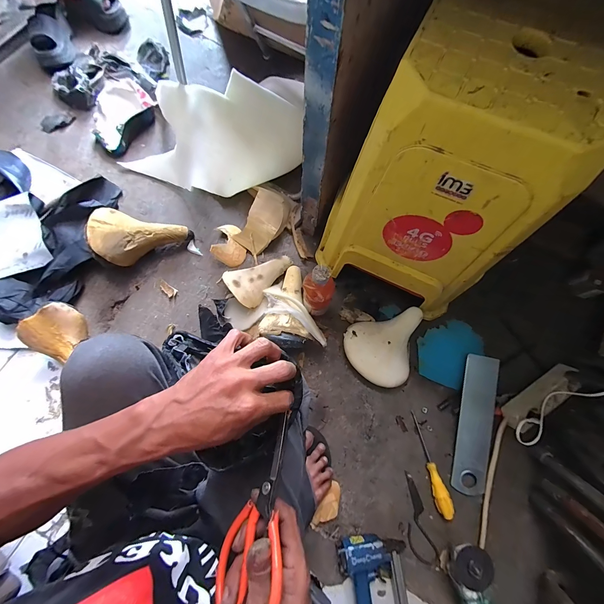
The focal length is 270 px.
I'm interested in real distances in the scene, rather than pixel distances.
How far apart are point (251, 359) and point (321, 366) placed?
43.2 centimetres

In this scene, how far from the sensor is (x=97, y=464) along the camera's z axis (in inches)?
9.78

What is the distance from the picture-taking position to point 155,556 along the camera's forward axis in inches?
11.59

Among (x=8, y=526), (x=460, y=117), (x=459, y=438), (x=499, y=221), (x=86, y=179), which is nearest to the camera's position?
(x=8, y=526)

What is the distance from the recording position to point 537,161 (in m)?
0.310

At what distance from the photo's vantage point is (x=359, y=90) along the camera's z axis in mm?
452

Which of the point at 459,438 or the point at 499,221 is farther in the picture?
the point at 459,438

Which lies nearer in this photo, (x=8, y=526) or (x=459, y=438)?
(x=8, y=526)

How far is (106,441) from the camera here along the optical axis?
9.80 inches

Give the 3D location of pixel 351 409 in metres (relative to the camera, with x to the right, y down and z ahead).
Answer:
(0.121, 0.262, 0.666)

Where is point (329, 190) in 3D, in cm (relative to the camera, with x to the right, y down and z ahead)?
(6.2, -25.2, 61.9)

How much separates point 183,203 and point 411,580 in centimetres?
107.6

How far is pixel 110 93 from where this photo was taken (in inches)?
33.36

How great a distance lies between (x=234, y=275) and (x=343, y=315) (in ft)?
0.993

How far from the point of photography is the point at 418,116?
328 millimetres

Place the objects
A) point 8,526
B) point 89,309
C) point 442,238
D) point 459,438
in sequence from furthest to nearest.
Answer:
point 89,309 → point 459,438 → point 442,238 → point 8,526

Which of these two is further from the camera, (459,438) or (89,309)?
(89,309)

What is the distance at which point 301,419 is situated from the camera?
40.3 cm

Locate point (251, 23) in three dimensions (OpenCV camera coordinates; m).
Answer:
(-0.151, -0.827, 0.812)

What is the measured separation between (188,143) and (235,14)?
431 millimetres

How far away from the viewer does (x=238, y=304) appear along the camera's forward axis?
0.701 m

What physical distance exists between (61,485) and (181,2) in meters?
1.498

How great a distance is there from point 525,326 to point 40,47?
1734 mm
